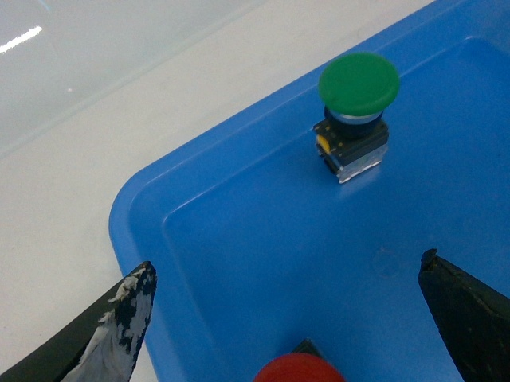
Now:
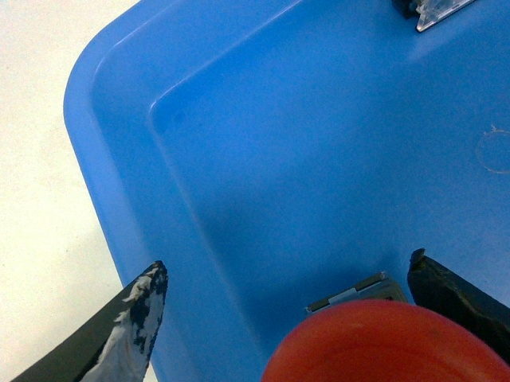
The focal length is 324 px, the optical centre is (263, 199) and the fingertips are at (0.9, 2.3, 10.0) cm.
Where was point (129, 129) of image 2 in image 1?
[150, 234]
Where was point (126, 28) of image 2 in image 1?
[158, 170]
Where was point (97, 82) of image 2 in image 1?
[133, 205]
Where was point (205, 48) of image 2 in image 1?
[206, 183]
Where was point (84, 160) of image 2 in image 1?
[119, 253]
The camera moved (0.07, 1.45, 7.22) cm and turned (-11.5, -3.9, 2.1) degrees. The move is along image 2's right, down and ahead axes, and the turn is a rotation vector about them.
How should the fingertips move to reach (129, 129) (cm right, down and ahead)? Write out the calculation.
Same point in image 1: (150, 234)
Lens distortion: small
Without the rotation = (150, 234) rotated by (11.5, 3.9, -2.1) degrees = (175, 172)
Parallax in x = 175 - 129 = 46 px
Pixels from centre = 175 - 263 = -88 px
Depth = (focal length * move right - pixels from centre * move ahead) / parallax = (324 * 0.07 - (-88) * 7.22) / 46 = (22.68 - (-635.36)) / 46 = 658.04 / 46 = 14.3 cm
Right of the camera = (x - centre x) * depth / focal length = (129 - 263) * 14.3 / 324 = -5.9 cm
Down from the camera = (y - centre y) * depth / focal length = (129 - 199) * 14.3 / 324 = -3.1 cm
From the fingertips = (right, down, depth) - fingertips = (-5.9, -3.1, 14.3) - (0.9, 2.3, 10.0) = (-6.8, -5.4, 4.3) cm
Is that point where the fingertips would close? no
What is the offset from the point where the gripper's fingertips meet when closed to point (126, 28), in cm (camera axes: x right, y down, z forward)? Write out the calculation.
Same point in image 1: (158, 170)
Lens distortion: small
Without the rotation = (158, 170) rotated by (11.5, 3.9, -2.1) degrees = (176, 107)
Parallax in y = 107 - 28 = 79 px
Pixels from centre = 107 - 199 = -92 px
Depth = (focal length * move down - pixels from centre * move ahead) / parallax = (324 * 1.45 - (-92) * 7.22) / 79 = (469.8 - (-664.24)) / 79 = 1134.04 / 79 = 14.4 cm
Right of the camera: about -6.1 cm
Down from the camera: about -7.8 cm
From the fingertips = (right, down, depth) - fingertips = (-6.1, -7.8, 14.4) - (0.9, 2.3, 10.0) = (-7.0, -10.1, 4.4) cm
Is that point where the fingertips would close? no
